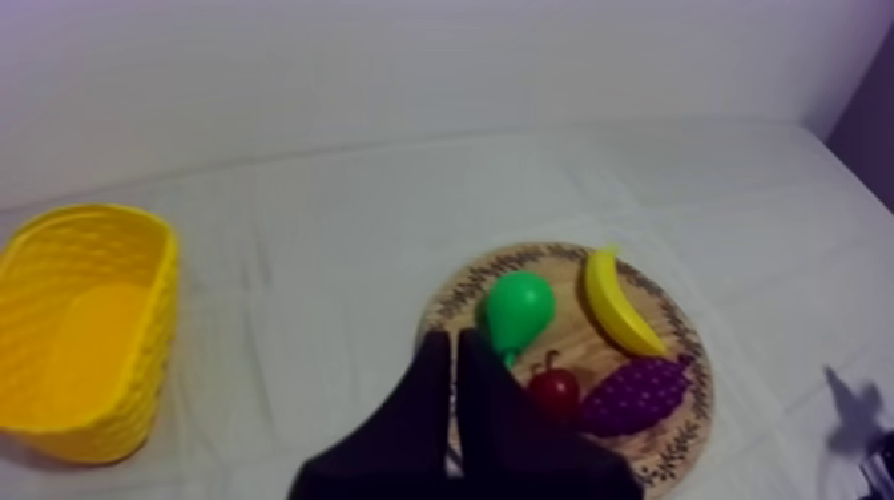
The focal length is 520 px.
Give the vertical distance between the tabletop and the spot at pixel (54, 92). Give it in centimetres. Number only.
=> 17.2
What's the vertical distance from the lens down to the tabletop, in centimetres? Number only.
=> 43.7
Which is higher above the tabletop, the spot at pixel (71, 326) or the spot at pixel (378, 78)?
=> spot at pixel (378, 78)
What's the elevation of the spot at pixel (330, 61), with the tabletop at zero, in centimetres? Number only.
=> 14.7
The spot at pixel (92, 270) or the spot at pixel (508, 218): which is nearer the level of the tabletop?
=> spot at pixel (508, 218)
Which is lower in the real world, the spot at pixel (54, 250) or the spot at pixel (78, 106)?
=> spot at pixel (54, 250)
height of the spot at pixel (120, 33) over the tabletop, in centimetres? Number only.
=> 22.8
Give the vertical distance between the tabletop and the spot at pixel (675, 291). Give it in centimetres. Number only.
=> 0.0
